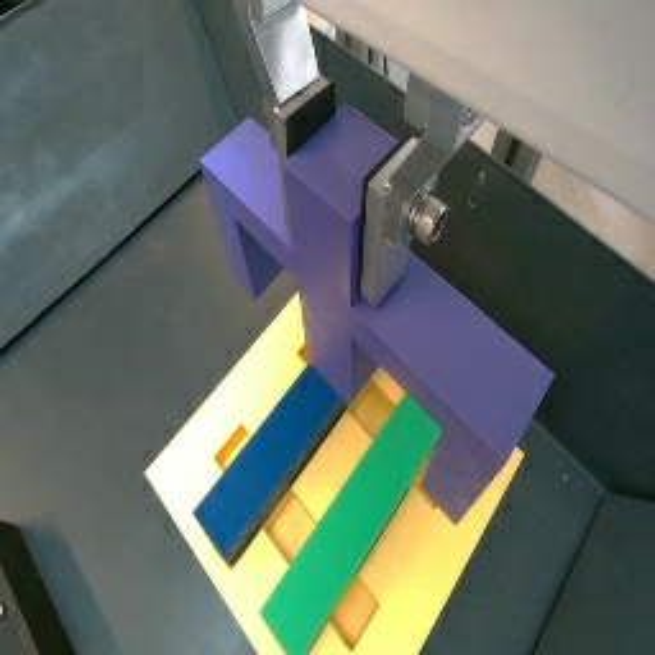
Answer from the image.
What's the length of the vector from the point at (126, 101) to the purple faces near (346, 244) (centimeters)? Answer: 47.8 centimeters
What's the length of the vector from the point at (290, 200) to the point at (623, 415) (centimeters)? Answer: 32.4 centimeters
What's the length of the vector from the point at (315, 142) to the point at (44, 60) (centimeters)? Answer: 47.5 centimeters
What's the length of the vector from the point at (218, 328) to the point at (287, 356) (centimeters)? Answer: 11.4 centimeters
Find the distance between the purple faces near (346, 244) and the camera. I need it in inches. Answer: 5.0 inches
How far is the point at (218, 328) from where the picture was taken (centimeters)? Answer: 45.1 centimeters
